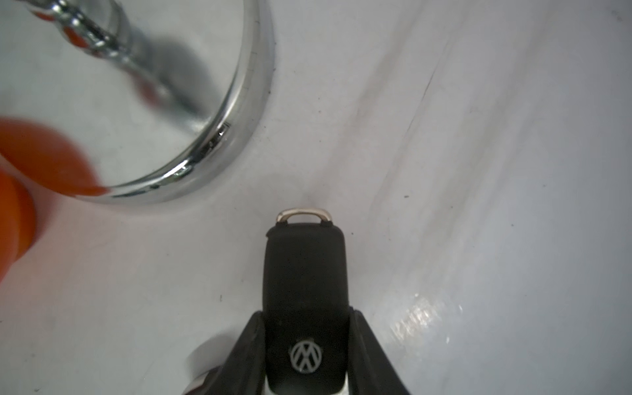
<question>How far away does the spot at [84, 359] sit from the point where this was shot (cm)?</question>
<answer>It's 12.2 cm away.</answer>
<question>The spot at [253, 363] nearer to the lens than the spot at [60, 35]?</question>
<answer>Yes</answer>
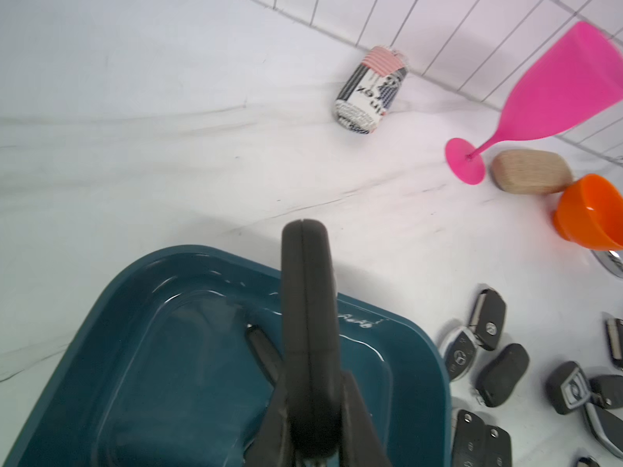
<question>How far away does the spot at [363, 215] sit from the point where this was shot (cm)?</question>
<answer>It's 30.0 cm away.</answer>
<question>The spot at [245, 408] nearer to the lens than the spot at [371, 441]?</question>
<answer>No</answer>
